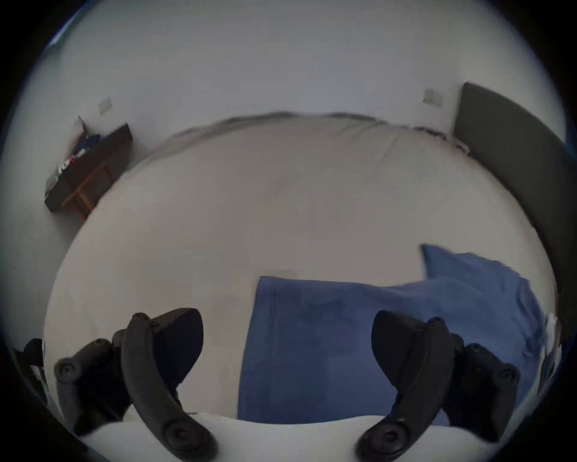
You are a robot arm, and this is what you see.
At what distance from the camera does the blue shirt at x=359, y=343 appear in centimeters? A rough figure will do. 13 cm
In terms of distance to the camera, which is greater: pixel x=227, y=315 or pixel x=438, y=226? pixel x=438, y=226
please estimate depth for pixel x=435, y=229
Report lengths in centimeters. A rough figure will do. 21 cm
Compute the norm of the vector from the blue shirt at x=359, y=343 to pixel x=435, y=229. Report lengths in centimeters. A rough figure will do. 21 cm
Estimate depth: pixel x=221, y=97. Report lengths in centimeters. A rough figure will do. 67 cm
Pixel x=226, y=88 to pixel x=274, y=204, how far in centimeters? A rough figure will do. 84 cm
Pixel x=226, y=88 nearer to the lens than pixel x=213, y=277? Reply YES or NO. NO
